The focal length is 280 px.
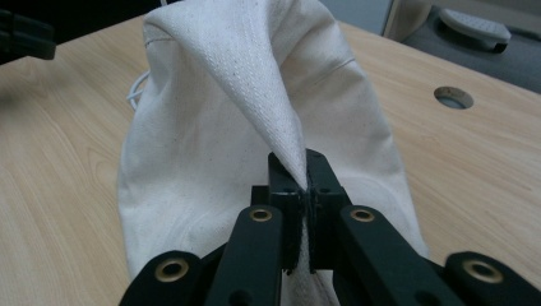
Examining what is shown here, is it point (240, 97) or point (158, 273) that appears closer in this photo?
point (158, 273)

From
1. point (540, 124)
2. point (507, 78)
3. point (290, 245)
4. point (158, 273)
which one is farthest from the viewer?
point (507, 78)

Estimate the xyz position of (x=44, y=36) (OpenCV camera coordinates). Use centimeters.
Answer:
(-29.4, -15.2, 35.9)

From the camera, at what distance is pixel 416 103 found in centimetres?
36.9

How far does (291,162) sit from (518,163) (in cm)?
33.9

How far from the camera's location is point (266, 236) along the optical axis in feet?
0.208

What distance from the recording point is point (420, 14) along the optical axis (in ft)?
5.498

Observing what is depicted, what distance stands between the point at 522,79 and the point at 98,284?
1918mm

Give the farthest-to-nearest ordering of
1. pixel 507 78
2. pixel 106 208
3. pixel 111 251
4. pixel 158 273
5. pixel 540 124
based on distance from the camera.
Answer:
pixel 507 78
pixel 540 124
pixel 106 208
pixel 111 251
pixel 158 273

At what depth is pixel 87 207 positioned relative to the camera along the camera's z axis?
27.3 cm

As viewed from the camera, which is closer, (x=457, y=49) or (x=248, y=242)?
(x=248, y=242)

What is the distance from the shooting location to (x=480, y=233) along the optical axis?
251 mm

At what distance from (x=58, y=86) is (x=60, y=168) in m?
0.172

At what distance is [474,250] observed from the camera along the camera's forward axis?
242 mm

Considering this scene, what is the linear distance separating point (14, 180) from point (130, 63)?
0.756ft

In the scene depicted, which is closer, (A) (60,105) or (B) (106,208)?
(B) (106,208)

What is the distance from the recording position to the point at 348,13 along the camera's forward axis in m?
1.485

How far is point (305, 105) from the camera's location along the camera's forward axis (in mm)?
188

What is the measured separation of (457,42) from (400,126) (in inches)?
68.71

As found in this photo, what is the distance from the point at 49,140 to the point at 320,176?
1.227ft

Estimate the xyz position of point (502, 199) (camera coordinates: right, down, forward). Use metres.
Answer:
(0.231, 0.047, 0.274)

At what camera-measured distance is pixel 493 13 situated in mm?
1122

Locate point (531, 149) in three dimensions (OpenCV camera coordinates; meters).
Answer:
(0.299, -0.003, 0.315)
